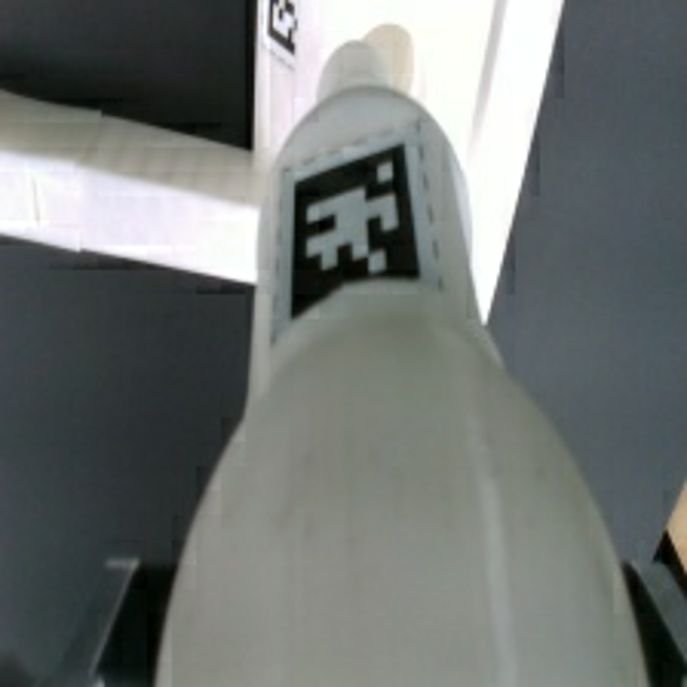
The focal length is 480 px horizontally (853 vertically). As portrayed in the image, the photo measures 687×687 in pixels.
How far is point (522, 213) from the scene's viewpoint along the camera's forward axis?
23.3 cm

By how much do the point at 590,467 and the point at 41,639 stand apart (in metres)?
0.35

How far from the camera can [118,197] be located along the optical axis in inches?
7.26

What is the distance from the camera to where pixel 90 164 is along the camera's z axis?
18.2cm

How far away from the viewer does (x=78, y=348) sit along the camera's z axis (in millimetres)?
241

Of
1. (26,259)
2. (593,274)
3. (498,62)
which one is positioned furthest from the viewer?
(593,274)

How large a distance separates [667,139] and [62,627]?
1.218 ft

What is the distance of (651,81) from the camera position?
0.705 ft

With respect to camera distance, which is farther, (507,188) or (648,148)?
(648,148)

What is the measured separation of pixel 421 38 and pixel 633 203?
0.12 meters

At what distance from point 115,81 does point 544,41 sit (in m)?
0.17

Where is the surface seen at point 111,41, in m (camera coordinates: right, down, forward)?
(-0.096, -0.068, 0.197)

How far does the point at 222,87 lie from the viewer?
0.674ft

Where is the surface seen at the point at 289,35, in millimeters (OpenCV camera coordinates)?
(-22, -64, 183)

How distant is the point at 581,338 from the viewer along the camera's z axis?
0.26 meters

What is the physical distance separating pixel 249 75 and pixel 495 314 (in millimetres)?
138

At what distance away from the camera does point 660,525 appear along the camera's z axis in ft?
1.01

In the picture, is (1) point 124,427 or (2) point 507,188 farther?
(1) point 124,427

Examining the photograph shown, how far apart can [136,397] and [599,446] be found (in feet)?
0.85

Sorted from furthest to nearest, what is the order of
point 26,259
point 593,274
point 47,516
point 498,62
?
point 47,516, point 593,274, point 26,259, point 498,62

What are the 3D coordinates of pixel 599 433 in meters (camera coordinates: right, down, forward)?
(0.145, 0.031, 0.281)

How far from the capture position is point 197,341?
244 millimetres

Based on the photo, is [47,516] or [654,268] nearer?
[654,268]
